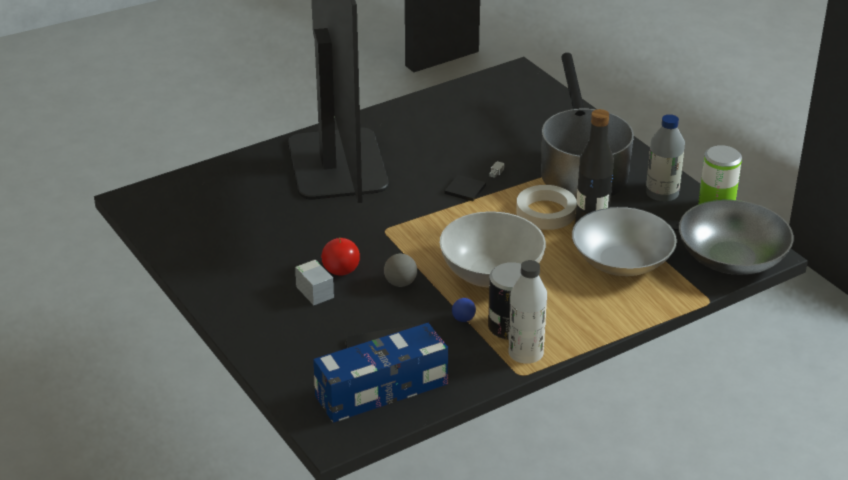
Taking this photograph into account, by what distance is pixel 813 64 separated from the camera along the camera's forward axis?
16.580ft

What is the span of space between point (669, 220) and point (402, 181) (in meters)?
0.50

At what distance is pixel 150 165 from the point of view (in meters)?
4.57

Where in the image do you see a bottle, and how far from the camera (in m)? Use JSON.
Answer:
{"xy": [527, 315], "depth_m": 2.428}

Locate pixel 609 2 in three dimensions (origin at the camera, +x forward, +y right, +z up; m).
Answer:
(5.402, 0.648, 0.830)

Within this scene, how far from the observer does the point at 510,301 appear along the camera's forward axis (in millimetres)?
2481

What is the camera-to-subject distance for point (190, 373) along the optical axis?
3.82 meters

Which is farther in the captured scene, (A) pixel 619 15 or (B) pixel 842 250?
(A) pixel 619 15

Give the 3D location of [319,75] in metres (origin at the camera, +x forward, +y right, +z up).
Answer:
(2.803, -0.189, 0.298)

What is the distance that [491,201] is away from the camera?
112.42 inches

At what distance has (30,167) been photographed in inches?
179.43

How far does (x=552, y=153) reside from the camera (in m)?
2.84

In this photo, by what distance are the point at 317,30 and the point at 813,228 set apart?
1.81 metres

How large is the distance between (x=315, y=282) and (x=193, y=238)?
0.30 metres

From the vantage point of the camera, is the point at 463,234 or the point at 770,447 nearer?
the point at 463,234

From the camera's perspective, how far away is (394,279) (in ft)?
8.59

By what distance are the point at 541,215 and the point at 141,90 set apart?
2.45 meters

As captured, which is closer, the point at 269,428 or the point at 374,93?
the point at 269,428
